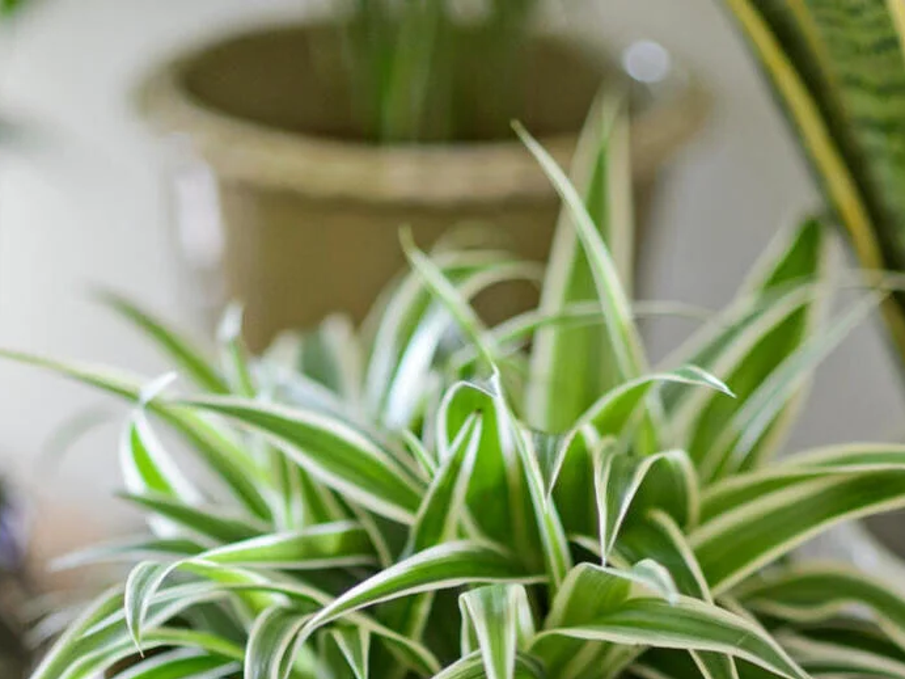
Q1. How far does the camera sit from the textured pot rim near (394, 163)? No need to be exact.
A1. 96 cm

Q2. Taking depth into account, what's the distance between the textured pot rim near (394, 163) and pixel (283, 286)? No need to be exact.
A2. 7 cm

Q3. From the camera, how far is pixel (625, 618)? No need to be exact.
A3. 73 cm

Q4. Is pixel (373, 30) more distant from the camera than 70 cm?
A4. yes

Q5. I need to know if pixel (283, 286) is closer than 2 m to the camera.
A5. yes

